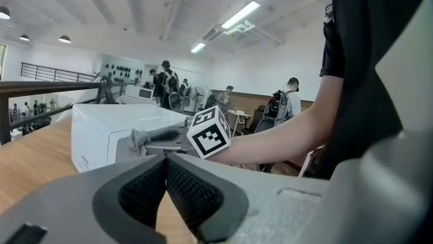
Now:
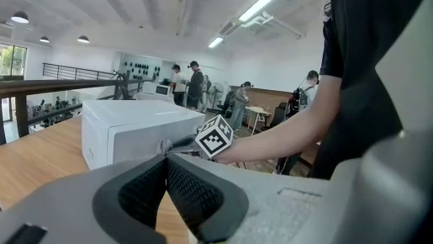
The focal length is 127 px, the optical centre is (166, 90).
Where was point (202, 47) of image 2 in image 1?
[184, 52]
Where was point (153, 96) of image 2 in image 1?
[136, 99]
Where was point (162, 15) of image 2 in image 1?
[147, 19]
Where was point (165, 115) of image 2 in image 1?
[158, 119]
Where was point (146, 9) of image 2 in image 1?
[131, 12]
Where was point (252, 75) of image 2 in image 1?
[232, 79]
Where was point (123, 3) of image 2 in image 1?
[108, 4]
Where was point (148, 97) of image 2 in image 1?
[131, 100]
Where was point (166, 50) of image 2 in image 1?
[149, 53]
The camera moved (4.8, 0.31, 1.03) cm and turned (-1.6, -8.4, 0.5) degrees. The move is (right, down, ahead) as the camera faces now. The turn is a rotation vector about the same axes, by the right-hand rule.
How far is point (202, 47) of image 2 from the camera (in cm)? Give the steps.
Match in image 1: (184, 52)
Lens distortion: small
With the camera's turn undone = (184, 52) rotated by (1.6, 8.4, -0.5) degrees = (203, 47)
Shift in x = 203 − 202 = 1 px, too small to triangulate
Depth ≈ 548.6 cm
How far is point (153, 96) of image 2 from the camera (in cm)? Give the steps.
Match in image 1: (136, 99)
Lens distortion: small
With the camera's turn undone = (136, 99) rotated by (1.6, 8.4, -0.5) degrees = (155, 95)
Shift in x = 155 − 153 = 2 px, too small to triangulate
Depth ≈ 273.9 cm
